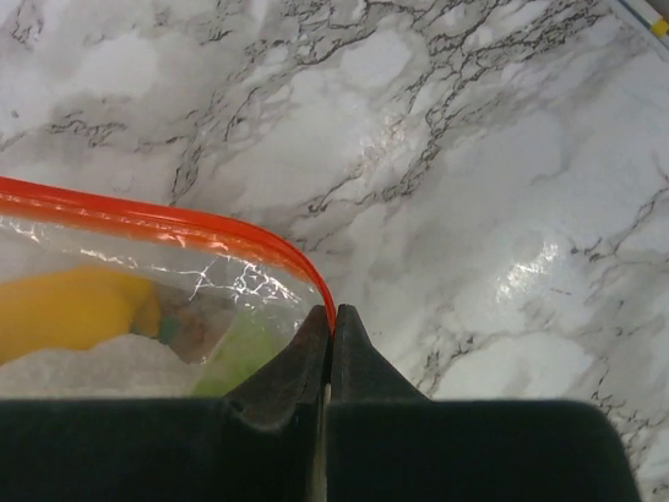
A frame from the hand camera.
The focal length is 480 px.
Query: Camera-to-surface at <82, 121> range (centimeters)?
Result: ~24.7 cm.
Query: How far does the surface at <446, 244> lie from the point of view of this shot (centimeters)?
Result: ~23.3 cm.
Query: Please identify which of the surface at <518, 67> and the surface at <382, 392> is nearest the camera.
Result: The surface at <382, 392>.
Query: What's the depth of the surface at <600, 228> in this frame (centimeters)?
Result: ~22.3 cm.
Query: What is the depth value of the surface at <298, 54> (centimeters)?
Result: ~22.9 cm.
